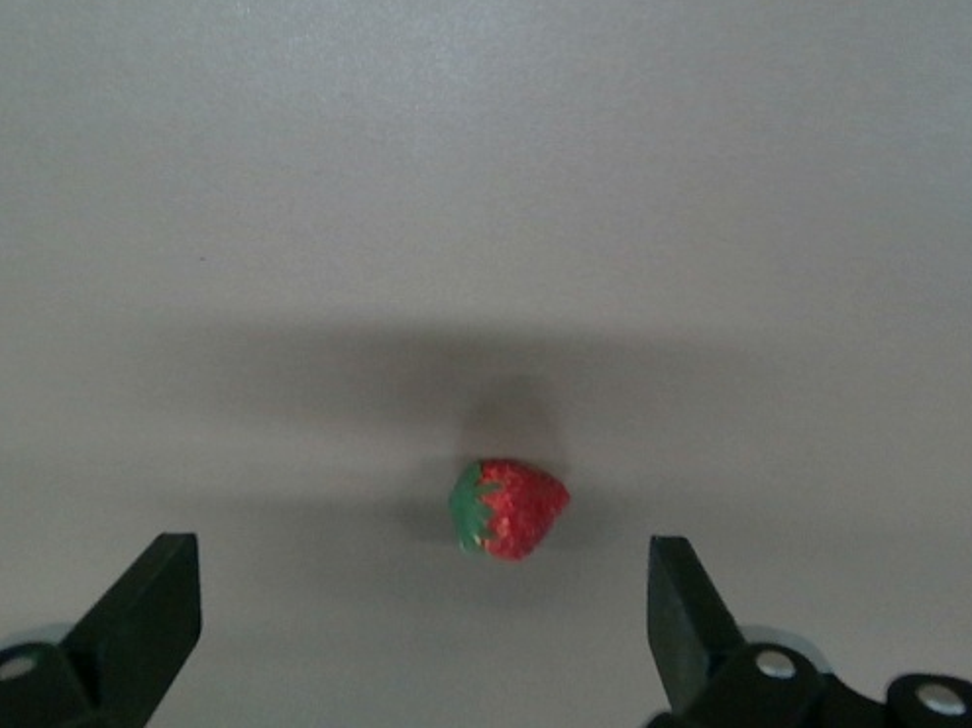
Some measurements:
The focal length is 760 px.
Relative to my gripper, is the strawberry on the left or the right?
right
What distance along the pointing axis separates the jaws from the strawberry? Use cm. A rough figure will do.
6
